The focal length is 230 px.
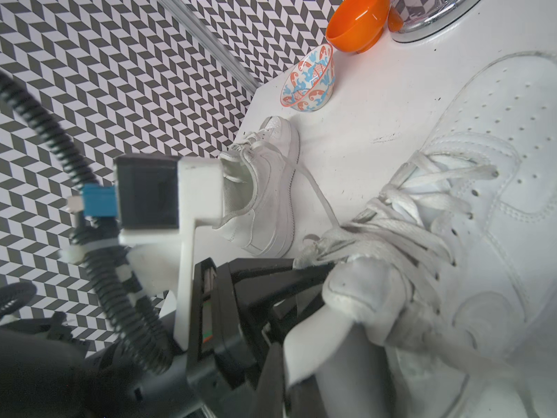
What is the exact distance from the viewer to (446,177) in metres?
0.128

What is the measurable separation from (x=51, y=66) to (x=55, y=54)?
2.4cm

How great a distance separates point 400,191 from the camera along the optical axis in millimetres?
133

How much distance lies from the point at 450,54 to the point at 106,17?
66.1 cm

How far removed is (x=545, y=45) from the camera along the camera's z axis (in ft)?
0.751

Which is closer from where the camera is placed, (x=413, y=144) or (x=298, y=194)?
(x=413, y=144)

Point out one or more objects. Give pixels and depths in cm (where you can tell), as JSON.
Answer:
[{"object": "pale strip", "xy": [307, 343], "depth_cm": 8.4}, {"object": "tongue", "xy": [361, 286]}]

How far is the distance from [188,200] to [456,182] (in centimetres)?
13.6

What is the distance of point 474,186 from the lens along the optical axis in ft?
0.408

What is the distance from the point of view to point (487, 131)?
0.452 ft

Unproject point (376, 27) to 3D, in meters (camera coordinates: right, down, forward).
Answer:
(0.154, -0.267, 0.384)

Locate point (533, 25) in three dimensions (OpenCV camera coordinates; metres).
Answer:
(0.249, -0.168, 0.243)

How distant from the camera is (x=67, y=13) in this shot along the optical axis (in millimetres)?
468

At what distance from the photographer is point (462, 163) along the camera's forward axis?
0.132 meters

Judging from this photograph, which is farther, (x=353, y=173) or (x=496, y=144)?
(x=353, y=173)

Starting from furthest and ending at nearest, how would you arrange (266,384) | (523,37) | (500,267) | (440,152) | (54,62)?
(54,62), (523,37), (440,152), (500,267), (266,384)

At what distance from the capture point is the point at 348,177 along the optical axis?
31.7 centimetres

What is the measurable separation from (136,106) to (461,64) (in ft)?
2.095
